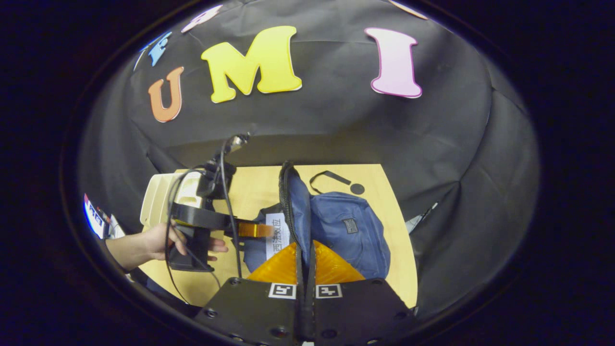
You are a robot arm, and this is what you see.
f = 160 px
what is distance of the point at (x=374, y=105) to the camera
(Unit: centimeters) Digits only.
41.4
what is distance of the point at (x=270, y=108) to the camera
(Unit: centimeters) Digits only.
47.7
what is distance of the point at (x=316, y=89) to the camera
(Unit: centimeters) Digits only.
40.6
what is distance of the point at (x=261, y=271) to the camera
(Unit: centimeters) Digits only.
9.0
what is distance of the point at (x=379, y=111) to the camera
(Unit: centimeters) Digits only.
43.2
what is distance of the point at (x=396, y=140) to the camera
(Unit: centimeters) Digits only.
52.5
